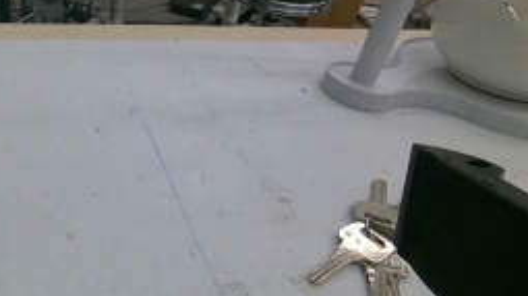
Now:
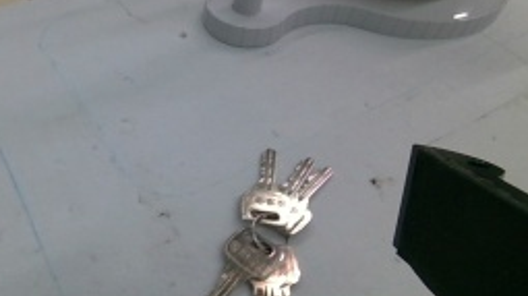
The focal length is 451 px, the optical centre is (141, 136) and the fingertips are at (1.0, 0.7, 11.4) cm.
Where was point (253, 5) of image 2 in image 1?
[369, 79]
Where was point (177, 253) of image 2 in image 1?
[294, 228]
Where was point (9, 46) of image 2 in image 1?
[158, 65]
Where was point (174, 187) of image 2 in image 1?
[293, 184]
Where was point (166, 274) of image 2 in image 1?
[284, 240]
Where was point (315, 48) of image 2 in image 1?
[422, 124]
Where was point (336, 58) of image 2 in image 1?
[442, 135]
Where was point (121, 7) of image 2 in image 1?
[250, 61]
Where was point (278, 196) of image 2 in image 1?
[389, 209]
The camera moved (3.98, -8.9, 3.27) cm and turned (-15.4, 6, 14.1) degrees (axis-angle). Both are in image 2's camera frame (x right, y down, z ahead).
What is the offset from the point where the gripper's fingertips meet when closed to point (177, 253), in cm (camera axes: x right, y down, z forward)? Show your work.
Match in image 1: (294, 228)
Lens distortion: small
With the camera's turn undone = (294, 228) rotated by (15.4, -6, -14.1) degrees = (245, 73)
Disparity in y = 73 − 253 = -180 px
Pixels from centre = 73 − 136 = -63 px
Depth = (focal length × move down − pixels from centre × move ahead) ÷ disparity = (451 × (-8.9) − (-63) × 3.27) ÷ (-180) = (-4013.9 − (-206.01)) ÷ (-180) = -3807.89 ÷ (-180) = 21.2 cm
Right of the camera = (x − centre x) × depth ÷ focal length = (177 − 141) × 21.2 ÷ 451 = 1.7 cm
Down from the camera = (y − centre y) × depth ÷ focal length = (253 − 136) × 21.2 ÷ 451 = 5.5 cm
From the fingertips = (right, down, depth) − fingertips = (1.7, 5.5, 21.2) − (1.0, 0.7, 11.4) = (0.7, 4.8, 9.8) cm
Would the fingertips close on that exact spot? no
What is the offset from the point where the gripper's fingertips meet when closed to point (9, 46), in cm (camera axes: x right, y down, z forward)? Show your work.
Match in image 1: (158, 65)
Lens distortion: small
With the camera's turn undone = (158, 65) rotated by (15.4, -6, -14.1) degrees = (75, -64)
Disparity in y = -64 − 46 = -110 px
Pixels from centre = -64 − 136 = -200 px
Depth = (focal length × move down − pixels from centre × move ahead) ÷ disparity = (451 × (-8.9) − (-200) × 3.27) ÷ (-110) = (-4013.9 − (-654)) ÷ (-110) = -3359.9 ÷ (-110) = 30.5 cm
Right of the camera = (x − centre x) × depth ÷ focal length = (9 − 141) × 30.5 ÷ 451 = -8.9 cm
Down from the camera = (y − centre y) × depth ÷ focal length = (46 − 136) × 30.5 ÷ 451 = -6.1 cm
From the fingertips = (right, down, depth) − fingertips = (-8.9, -6.1, 30.5) − (1.0, 0.7, 11.4) = (-9.9, -6.8, 19.1) cm
Would the fingertips close on that exact spot? no
